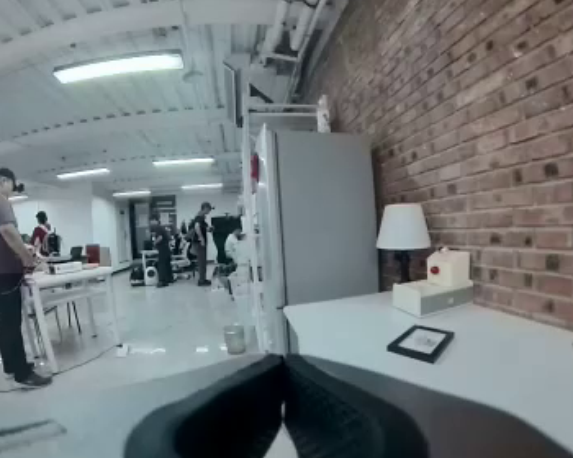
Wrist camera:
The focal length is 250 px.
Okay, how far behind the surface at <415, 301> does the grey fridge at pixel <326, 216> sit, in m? 0.45 m
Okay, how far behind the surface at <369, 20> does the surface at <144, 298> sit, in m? 2.58 m
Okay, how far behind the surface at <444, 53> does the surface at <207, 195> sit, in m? 3.28 m
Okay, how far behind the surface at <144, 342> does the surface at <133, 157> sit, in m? 1.74 m
